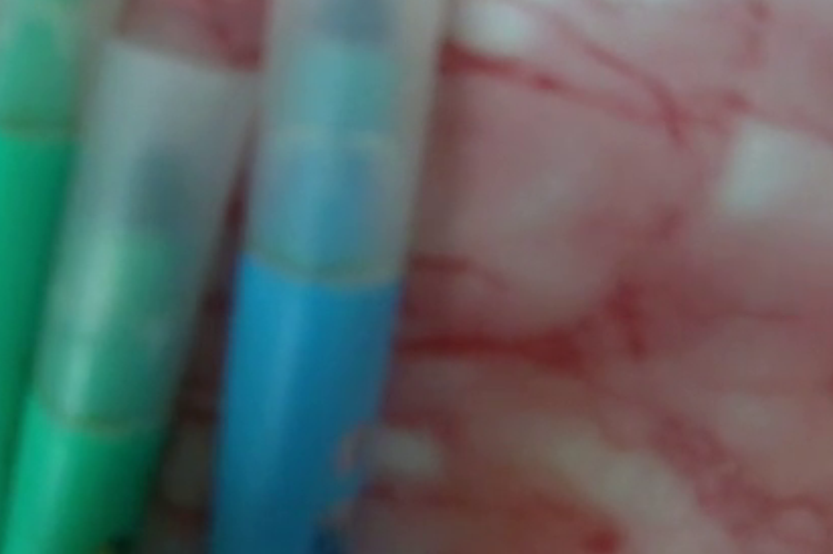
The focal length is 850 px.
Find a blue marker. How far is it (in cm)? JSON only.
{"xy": [288, 445], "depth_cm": 7.5}
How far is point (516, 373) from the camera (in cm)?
8.5
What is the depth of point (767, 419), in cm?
8.3
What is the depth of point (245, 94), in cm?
7.8
